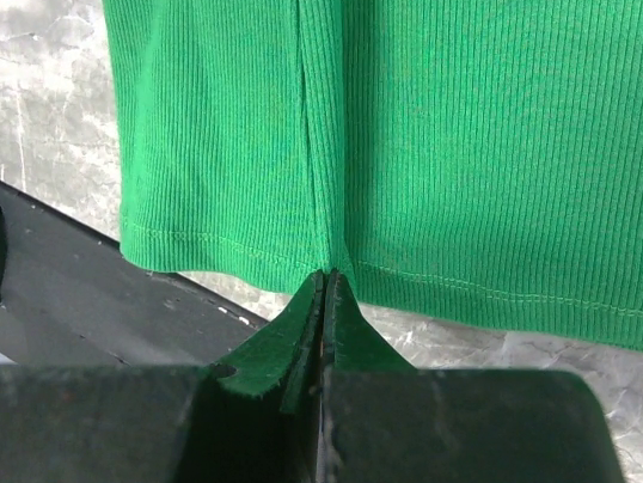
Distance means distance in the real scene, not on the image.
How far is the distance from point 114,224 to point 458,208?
0.16 metres

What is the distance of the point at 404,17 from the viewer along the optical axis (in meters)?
0.12

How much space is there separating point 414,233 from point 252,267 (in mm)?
63

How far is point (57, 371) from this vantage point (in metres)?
0.04

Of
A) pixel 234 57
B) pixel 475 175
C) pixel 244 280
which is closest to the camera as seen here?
pixel 475 175

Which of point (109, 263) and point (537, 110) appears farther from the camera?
point (109, 263)

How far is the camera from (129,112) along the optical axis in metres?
0.18

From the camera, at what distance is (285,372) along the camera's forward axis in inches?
3.00

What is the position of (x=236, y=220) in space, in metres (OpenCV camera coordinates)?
(-0.031, -0.008, 0.172)

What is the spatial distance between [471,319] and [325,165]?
0.213 ft

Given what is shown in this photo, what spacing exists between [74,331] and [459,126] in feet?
0.77

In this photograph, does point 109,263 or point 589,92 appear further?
point 109,263

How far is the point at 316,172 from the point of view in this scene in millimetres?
143

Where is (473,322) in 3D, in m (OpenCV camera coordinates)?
(0.047, 0.025, 0.143)

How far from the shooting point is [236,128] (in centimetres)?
15.9

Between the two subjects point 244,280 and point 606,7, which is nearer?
point 606,7

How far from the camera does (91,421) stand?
1.28 inches

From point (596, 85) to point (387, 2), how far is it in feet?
0.19

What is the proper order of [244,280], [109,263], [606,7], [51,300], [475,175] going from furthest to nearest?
[51,300], [109,263], [244,280], [475,175], [606,7]

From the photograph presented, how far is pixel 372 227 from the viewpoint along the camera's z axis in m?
0.15

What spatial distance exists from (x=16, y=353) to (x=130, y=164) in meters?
0.20

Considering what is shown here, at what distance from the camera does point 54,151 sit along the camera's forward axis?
0.22 meters

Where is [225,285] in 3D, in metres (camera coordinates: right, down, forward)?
(-0.040, 0.018, 0.200)
